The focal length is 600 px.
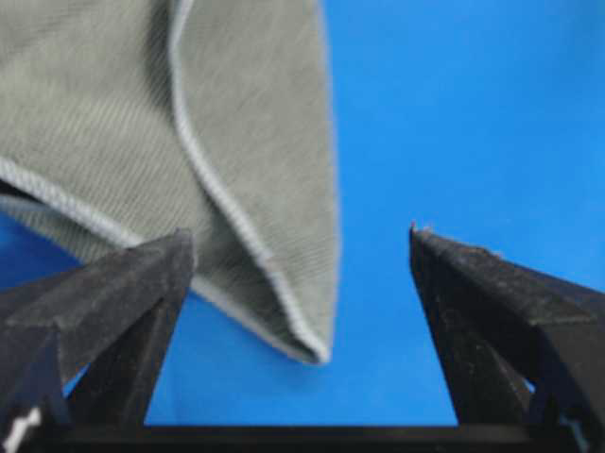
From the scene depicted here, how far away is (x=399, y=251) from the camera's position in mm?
251

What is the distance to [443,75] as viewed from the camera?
277 millimetres

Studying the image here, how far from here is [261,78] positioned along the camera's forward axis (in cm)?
25.1

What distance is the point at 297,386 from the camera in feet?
0.749

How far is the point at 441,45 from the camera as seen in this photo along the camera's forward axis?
0.281 m

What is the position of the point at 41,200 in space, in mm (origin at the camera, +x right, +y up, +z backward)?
(-88, 8, -210)

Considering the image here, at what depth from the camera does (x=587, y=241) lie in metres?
0.275

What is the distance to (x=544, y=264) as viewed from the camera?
0.266 meters

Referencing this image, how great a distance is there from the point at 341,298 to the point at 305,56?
0.104 meters

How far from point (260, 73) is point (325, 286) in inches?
3.66

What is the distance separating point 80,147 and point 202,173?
0.045 metres

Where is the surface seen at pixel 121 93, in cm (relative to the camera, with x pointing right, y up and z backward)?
(-6.6, 5.0, -23.3)

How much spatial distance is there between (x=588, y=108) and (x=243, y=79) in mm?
171

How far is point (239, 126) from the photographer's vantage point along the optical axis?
245 millimetres

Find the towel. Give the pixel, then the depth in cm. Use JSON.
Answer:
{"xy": [285, 284], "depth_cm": 21.9}
